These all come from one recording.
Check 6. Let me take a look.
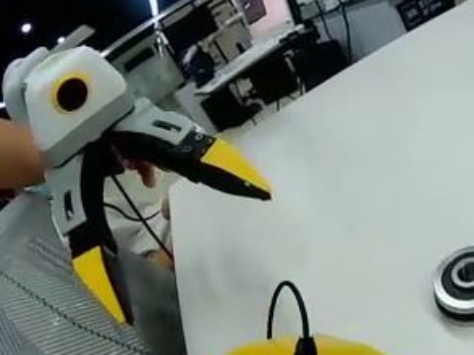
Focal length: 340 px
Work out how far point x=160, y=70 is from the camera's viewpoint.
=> The camera is 4718 mm from point x=160, y=70.
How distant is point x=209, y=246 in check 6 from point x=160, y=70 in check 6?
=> Best guess: 4769 mm.
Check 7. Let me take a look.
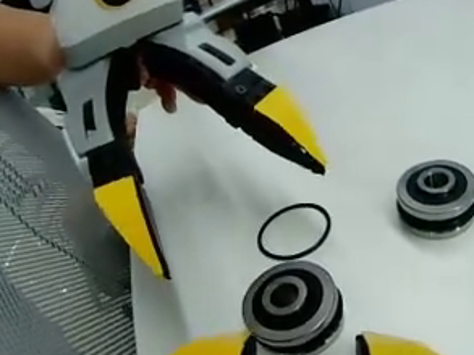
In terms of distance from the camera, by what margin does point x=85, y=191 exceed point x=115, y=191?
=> Roughly 145 mm farther from the camera.
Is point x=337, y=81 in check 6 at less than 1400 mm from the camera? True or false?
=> true
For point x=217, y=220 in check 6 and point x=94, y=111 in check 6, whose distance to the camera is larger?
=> Point x=217, y=220 in check 6 lies farther out.
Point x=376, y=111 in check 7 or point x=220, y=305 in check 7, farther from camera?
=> Point x=376, y=111 in check 7 is further away.
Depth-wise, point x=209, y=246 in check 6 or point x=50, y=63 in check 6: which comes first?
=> That's point x=50, y=63 in check 6.
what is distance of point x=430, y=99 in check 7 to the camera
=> 246 mm or so.
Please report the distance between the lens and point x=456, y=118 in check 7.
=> Looks like 209 mm.
